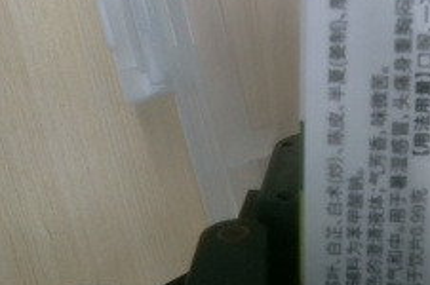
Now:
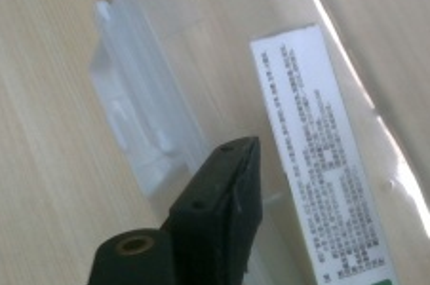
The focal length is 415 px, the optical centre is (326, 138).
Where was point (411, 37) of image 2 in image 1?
out of view
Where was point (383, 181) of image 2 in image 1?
hidden
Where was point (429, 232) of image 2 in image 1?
hidden
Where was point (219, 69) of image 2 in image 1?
out of view
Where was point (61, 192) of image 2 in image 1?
[39, 58]
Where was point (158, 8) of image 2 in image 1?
out of view
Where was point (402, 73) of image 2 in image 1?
hidden
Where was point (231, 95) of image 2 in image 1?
out of view
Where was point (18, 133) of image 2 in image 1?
out of view
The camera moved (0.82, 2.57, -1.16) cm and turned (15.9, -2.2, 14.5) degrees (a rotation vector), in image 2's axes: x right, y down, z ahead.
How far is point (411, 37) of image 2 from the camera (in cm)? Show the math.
In image 1: out of view, so can't triangulate
Depth by eye ≈ 25.7 cm
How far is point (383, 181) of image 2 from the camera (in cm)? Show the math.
In image 1: hidden, so can't triangulate
Depth by eye ≈ 24.5 cm
